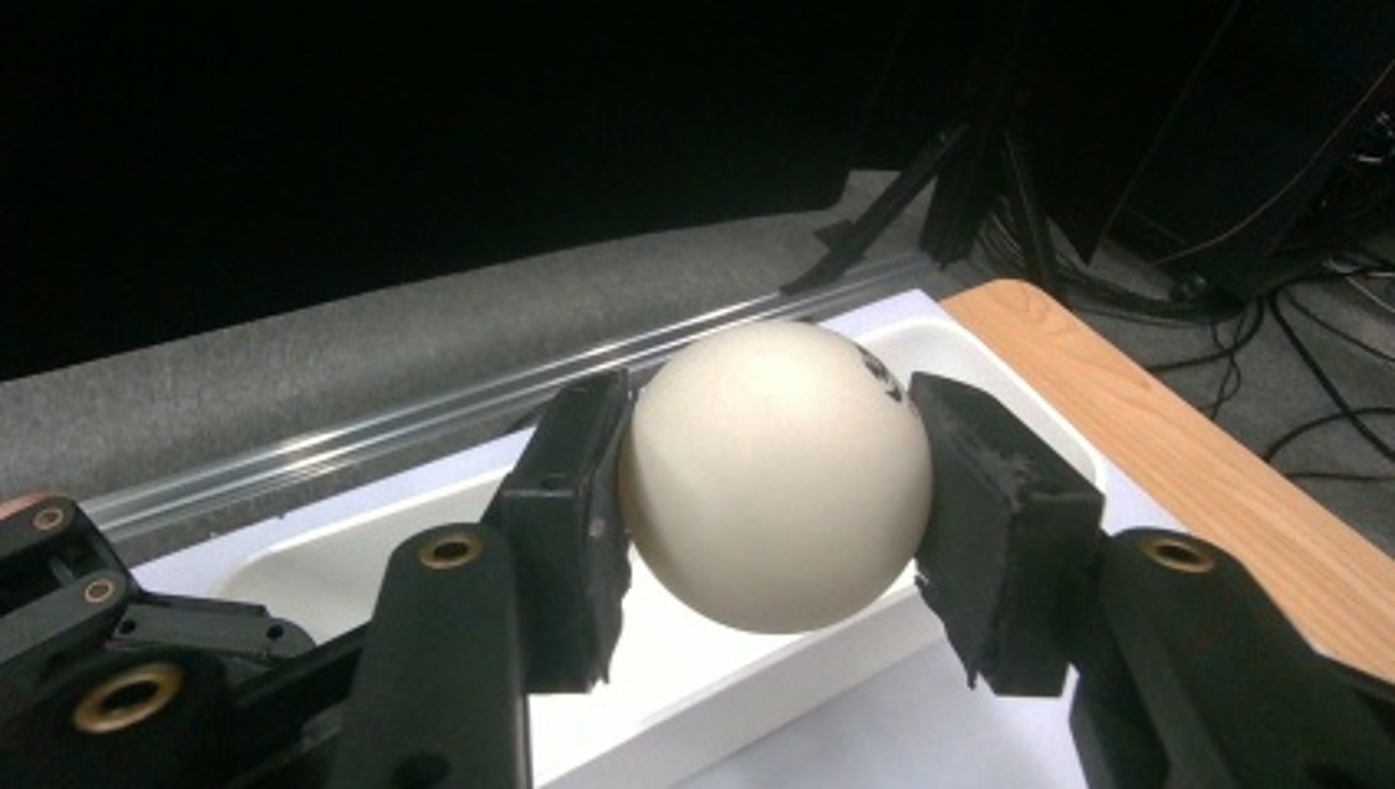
The cream-white ball sits 82 millimeters from the camera.
In reality, the cream-white ball is 38 millimeters wide.
